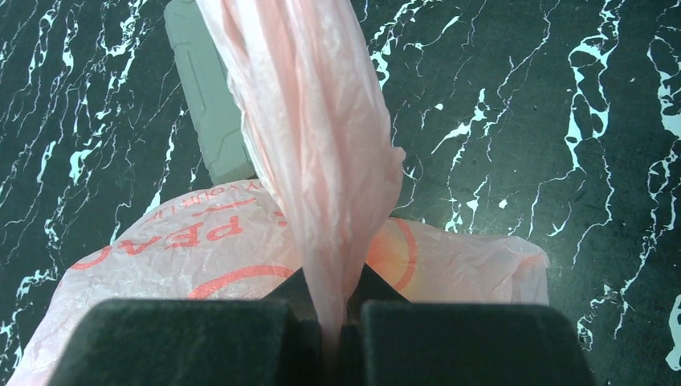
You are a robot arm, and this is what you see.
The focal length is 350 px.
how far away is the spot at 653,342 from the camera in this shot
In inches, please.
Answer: Approx. 8.6 inches
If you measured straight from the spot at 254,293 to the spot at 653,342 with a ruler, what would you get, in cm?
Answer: Approx. 25.1 centimetres
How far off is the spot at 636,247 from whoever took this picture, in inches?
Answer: Approx. 8.9 inches
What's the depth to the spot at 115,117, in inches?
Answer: Approx. 15.1 inches
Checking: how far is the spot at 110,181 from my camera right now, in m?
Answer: Approx. 0.373 metres
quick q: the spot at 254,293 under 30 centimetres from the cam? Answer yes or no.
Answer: Yes
